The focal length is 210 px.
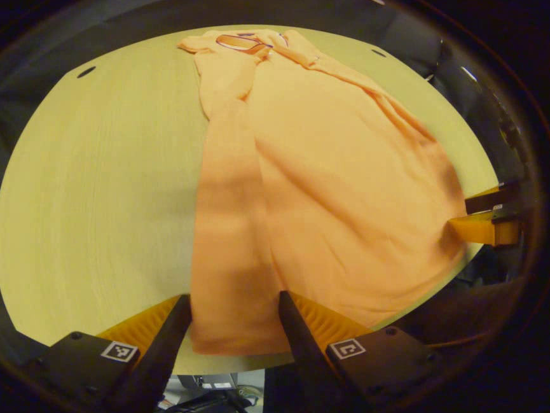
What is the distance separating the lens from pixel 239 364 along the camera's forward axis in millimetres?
126

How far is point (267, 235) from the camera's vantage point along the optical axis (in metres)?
0.16

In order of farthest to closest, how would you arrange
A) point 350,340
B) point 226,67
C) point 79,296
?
point 226,67, point 79,296, point 350,340

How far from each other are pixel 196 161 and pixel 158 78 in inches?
8.27

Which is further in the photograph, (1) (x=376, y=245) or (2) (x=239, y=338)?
(1) (x=376, y=245)

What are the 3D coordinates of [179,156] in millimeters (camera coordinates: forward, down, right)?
(173, -56, -89)

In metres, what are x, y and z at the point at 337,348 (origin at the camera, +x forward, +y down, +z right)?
(0.066, 0.069, 0.032)

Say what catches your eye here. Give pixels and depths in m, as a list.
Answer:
- table (100, 188): 0.150 m
- shirt (309, 188): 0.181 m

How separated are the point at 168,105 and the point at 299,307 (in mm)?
272

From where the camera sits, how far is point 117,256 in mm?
133

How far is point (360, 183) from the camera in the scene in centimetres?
19.2

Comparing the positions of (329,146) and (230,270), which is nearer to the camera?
(230,270)

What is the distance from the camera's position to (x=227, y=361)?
0.12m

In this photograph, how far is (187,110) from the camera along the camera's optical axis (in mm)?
195

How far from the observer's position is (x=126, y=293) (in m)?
0.12

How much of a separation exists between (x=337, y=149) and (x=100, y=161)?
0.26 metres

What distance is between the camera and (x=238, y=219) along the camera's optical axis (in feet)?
0.52

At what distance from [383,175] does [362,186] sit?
40 mm
